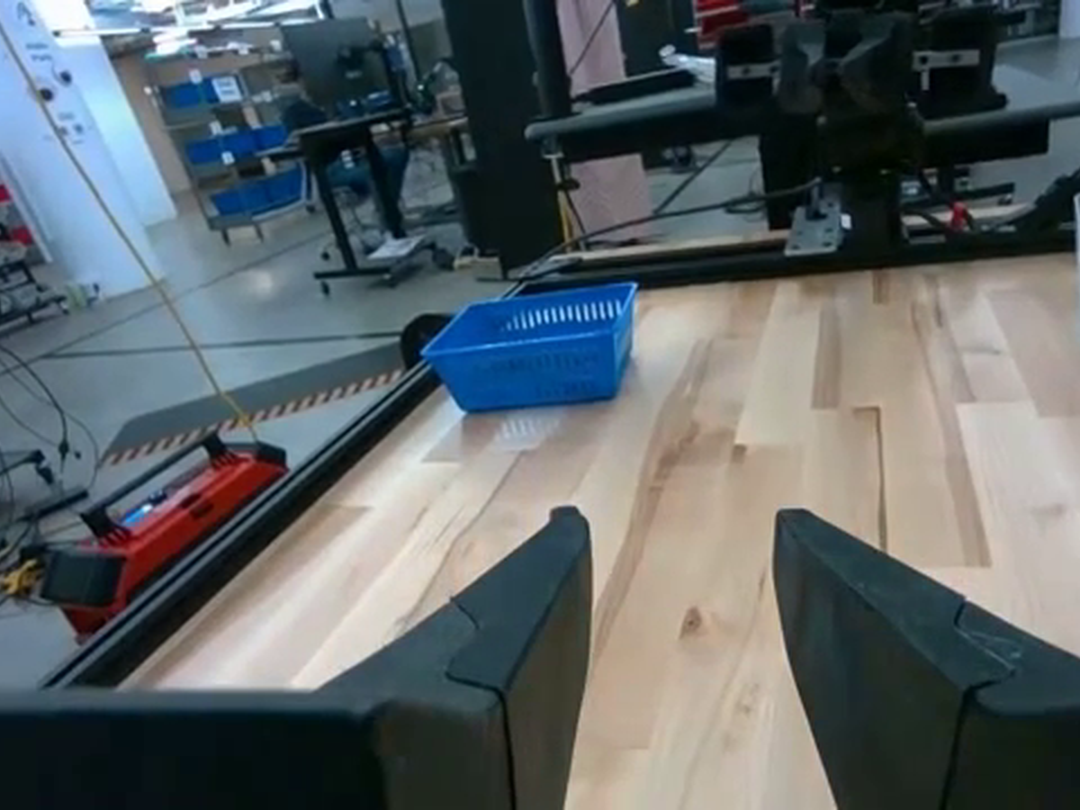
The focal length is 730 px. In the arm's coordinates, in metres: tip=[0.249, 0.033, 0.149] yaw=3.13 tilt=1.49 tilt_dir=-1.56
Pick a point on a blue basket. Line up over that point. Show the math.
Blue basket: at (534, 349)
Going straight down, the gripper lands: below the picture
Error right in the picture ≈ -0.092 m
Error up in the picture ≈ 0.401 m
Picture right, in the arm's axes = (cos(yaw), sin(yaw)) = (cos(3.13), sin(3.13)) = (-1.000, 0.012)
Picture up, in the arm's axes = (-sin(yaw), cos(yaw)) = (-0.012, -1.000)
Move = error right × picture right + error up × picture up = -0.092 × (-1.000, 0.012) + 0.401 × (-0.012, -1.000) = (0.087, -0.402) m
Target = tip + move = (0.249, 0.033) + (0.087, -0.402) = (0.336, -0.369) m
Distance to move = √(0.087² + (-0.402)²) = 0.411 m
Lined up already (within 0.02 m)? 0.411 ≥ 0.02, so no
